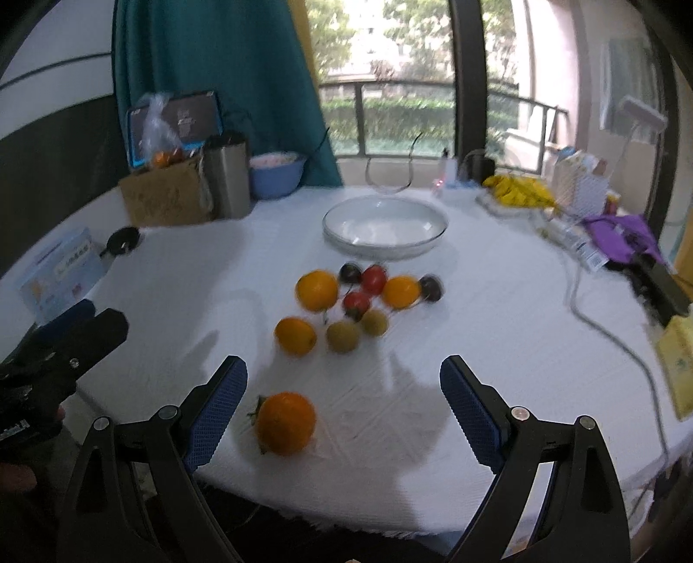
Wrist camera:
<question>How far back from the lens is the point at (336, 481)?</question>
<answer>13.7 centimeters.</answer>
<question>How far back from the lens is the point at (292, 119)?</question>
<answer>50.3 centimeters.</answer>
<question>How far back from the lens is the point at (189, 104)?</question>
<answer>46.1 centimeters.</answer>
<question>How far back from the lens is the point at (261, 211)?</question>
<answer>50.2 centimeters.</answer>
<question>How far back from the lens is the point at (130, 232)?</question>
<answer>41.8 centimeters.</answer>
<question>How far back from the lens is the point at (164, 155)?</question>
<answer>40.2 centimeters.</answer>
